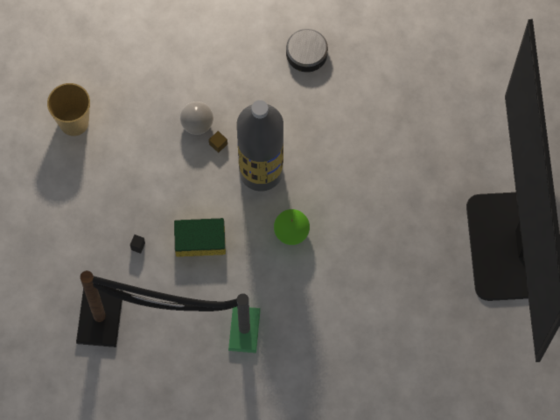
the can @ [306, 50] depth from viewpoint: 3.5 metres.
the spot at pixel [199, 111] range from camera: 3.4 metres.
the sponge @ [199, 237] depth from viewpoint: 3.3 metres.
distance camera to the bottle @ [260, 146]: 3.2 metres.
estimated depth of the ball @ [196, 117]: 3.4 metres.
the spot at pixel [407, 58] depth (from camera): 3.5 metres.
